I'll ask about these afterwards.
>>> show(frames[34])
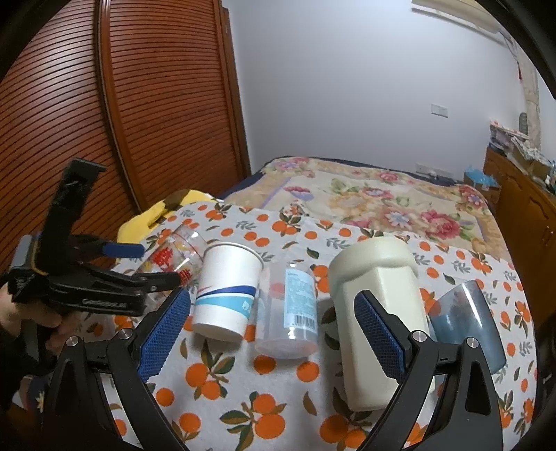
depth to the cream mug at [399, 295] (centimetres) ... 13.1
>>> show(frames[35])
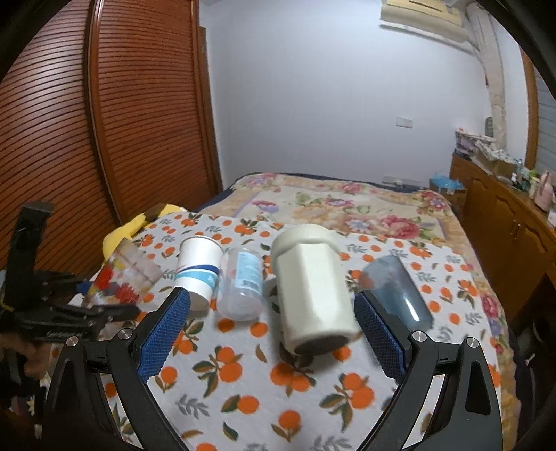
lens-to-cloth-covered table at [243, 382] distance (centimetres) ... 17.8
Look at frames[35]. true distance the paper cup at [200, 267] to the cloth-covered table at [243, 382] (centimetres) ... 14.6
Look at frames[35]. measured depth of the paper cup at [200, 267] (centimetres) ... 25.3
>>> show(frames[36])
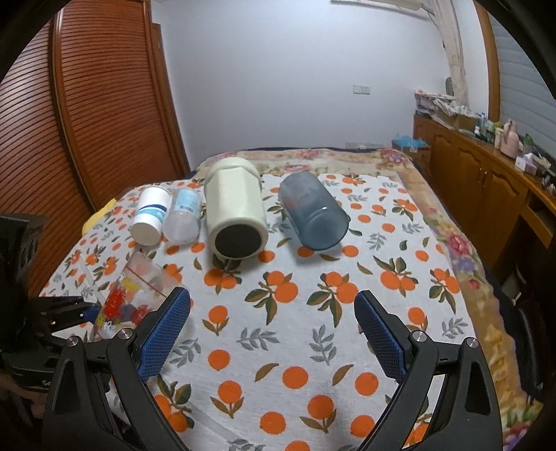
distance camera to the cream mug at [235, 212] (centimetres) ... 22.2
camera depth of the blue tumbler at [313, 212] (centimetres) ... 23.2
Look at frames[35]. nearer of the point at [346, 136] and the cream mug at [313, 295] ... cream mug at [313, 295]
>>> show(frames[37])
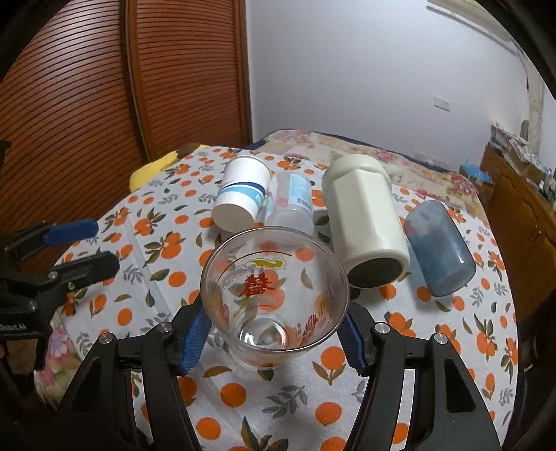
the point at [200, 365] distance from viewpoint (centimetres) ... 14.5
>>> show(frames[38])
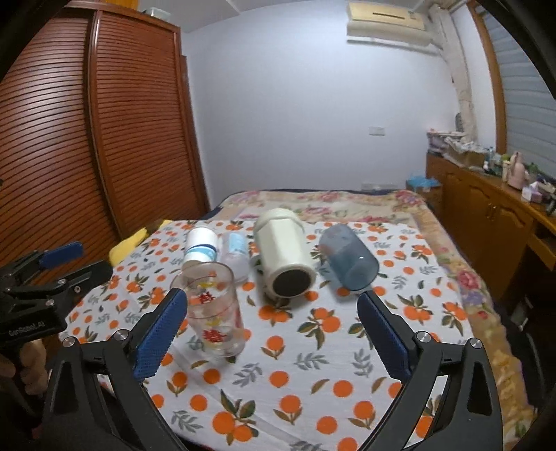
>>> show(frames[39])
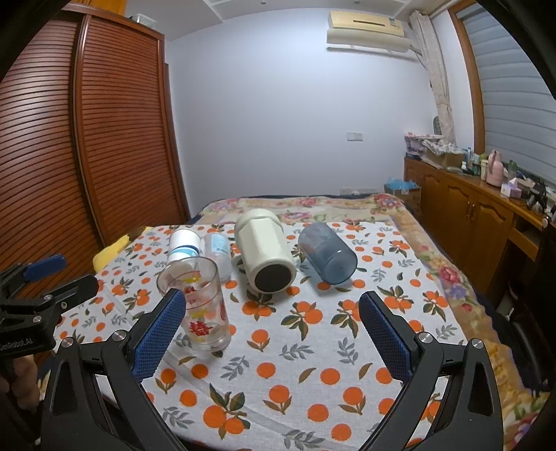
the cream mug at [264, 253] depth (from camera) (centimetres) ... 28.7
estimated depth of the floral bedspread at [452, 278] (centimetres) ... 57.5
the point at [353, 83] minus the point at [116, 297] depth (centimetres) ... 137.1
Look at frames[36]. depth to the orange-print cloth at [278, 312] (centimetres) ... 19.8
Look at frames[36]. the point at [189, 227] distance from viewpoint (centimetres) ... 27.9
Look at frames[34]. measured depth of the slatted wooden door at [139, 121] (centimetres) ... 60.5
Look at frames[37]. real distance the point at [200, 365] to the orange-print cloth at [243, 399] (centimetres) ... 4.6
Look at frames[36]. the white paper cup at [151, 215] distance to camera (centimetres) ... 28.4
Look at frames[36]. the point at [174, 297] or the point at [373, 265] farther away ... point at [373, 265]
